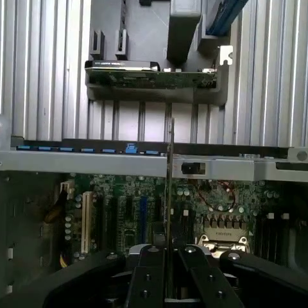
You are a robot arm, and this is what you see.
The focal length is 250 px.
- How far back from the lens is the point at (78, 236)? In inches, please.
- Around 14.5 inches
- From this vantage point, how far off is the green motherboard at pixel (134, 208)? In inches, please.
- Around 14.4 inches
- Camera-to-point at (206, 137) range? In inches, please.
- Around 14.9 inches
